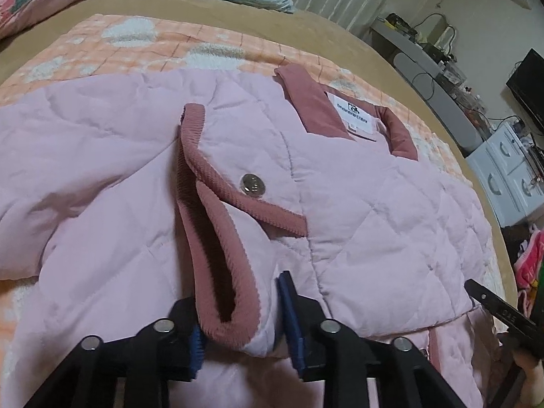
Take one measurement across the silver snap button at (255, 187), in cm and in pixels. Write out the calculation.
Physical span ≈ 1.4 cm
Opposite edges: (242, 177), (263, 194)
Apparent span = √((263 - 242)² + (194 - 177)²) = 27 px
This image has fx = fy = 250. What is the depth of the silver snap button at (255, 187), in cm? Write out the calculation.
Distance from the camera = focal length · physical span / apparent span = 250 · 1.4 / 27 = 13.0 cm
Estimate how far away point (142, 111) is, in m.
0.159
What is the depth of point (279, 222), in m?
0.121
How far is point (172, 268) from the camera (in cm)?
11.4
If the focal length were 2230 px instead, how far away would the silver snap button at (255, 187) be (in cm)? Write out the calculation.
Distance from the camera = focal length · physical span / apparent span = 2230 · 1.4 / 27 = 115.6 cm
